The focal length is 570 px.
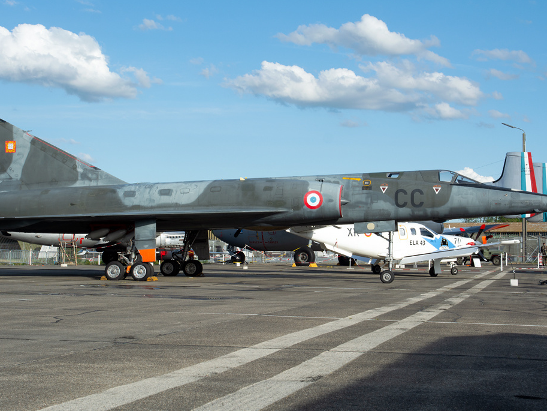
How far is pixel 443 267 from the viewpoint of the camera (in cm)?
3988

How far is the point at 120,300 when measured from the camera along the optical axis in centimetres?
1204

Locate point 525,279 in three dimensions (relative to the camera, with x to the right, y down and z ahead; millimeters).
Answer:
(10172, 3005, 22604)

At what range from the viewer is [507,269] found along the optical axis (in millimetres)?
37213

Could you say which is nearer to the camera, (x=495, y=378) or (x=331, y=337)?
(x=495, y=378)

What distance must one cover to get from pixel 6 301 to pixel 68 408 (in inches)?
355

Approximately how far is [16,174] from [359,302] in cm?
1587

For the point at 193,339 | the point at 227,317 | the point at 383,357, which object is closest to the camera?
the point at 383,357

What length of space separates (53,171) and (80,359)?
699 inches

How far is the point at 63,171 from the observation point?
2183 cm

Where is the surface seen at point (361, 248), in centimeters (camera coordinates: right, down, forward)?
(392, 189, 2512)

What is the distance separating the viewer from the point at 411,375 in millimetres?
4769

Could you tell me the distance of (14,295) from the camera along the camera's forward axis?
13.3 metres

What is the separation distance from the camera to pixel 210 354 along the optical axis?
19.0ft

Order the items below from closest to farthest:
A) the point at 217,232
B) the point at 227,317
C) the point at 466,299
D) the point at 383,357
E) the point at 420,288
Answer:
the point at 383,357 → the point at 227,317 → the point at 466,299 → the point at 420,288 → the point at 217,232

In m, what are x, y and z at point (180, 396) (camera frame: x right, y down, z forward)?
(-0.66, 1.36, 4.07)

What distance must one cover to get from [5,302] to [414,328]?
26.9 ft

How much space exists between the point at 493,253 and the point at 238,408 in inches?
2174

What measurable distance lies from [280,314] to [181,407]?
19.0ft

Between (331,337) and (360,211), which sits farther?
(360,211)

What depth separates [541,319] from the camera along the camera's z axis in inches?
353

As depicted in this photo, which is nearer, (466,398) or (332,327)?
(466,398)

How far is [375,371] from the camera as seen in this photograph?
494cm
